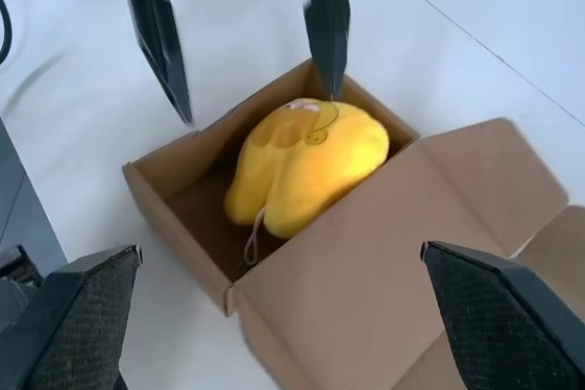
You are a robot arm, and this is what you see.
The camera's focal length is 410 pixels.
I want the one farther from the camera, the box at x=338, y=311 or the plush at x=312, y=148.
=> the plush
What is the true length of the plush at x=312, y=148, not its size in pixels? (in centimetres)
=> 10.0 cm
